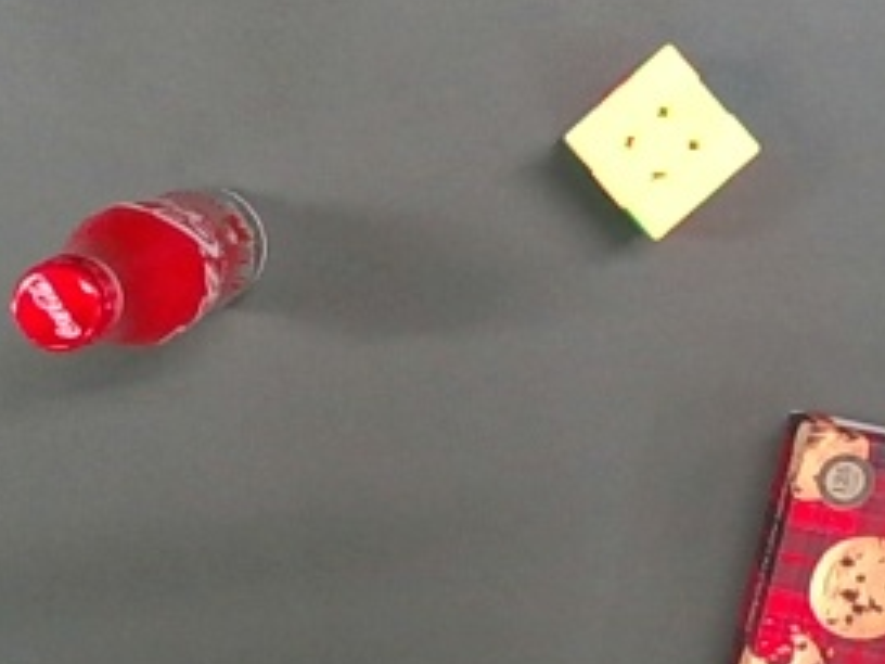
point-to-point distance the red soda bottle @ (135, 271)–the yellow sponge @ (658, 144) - 20.8 cm
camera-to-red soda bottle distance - 41.6 cm
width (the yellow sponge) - 5.5 cm
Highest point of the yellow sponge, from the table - 5.5 cm
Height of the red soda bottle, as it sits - 18.3 cm
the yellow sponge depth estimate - 49.8 cm
